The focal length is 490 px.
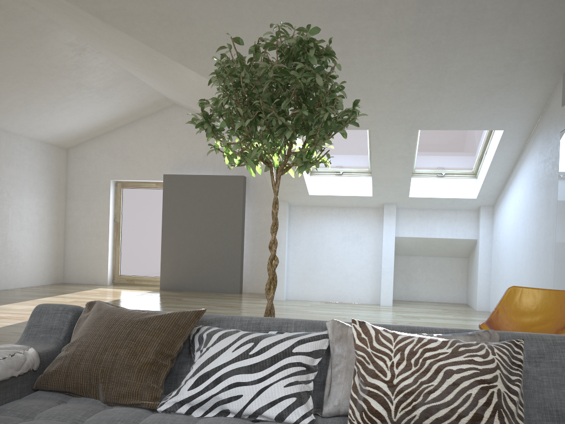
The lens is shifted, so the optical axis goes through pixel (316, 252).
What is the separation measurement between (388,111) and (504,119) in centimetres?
139

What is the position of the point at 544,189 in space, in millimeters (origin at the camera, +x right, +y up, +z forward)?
(2574, 710, 5517)

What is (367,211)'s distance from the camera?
842 centimetres

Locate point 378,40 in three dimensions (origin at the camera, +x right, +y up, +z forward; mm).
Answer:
(620, 2111, 4866)

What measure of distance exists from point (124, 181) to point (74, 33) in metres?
4.00

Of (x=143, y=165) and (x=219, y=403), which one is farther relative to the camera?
(x=143, y=165)

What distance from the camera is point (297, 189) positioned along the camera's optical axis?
8014mm

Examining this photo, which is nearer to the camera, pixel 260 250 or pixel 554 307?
pixel 554 307

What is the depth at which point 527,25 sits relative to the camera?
455 centimetres

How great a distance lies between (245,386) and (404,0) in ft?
13.2

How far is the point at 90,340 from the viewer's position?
5.91 ft

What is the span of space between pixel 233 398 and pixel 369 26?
4167mm

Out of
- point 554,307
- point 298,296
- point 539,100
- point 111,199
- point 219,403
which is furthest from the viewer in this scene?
point 111,199

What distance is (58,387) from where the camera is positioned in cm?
176

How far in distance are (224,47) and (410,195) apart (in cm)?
595

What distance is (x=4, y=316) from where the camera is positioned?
19.2ft

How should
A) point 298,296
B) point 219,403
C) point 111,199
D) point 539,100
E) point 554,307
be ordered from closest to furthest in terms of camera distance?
point 219,403
point 554,307
point 539,100
point 298,296
point 111,199

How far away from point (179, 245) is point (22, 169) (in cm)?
308

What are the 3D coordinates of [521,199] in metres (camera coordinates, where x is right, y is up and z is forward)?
(2.69, 0.70, 6.43)

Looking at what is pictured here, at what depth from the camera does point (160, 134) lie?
387 inches

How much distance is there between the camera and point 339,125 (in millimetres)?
2312

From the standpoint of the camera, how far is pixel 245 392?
1.60 m

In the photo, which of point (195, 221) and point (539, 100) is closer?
point (539, 100)
